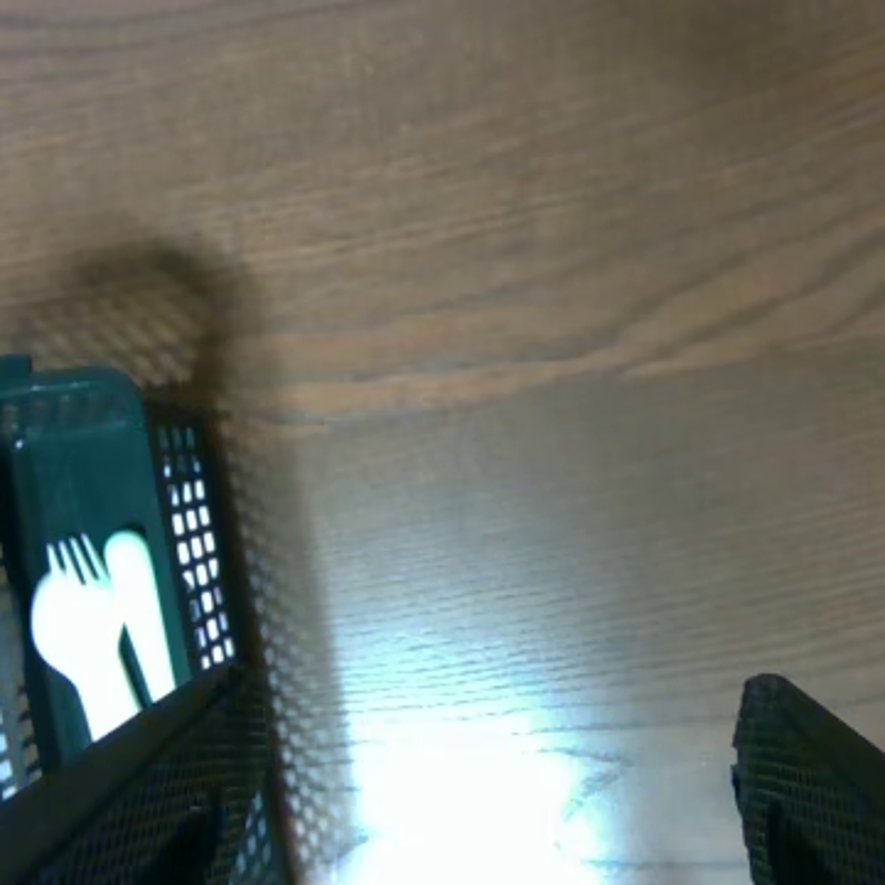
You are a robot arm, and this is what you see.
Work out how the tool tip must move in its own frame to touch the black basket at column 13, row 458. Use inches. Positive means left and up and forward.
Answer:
9.3, -3.9, 10.8
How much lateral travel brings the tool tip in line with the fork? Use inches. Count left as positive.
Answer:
7.9
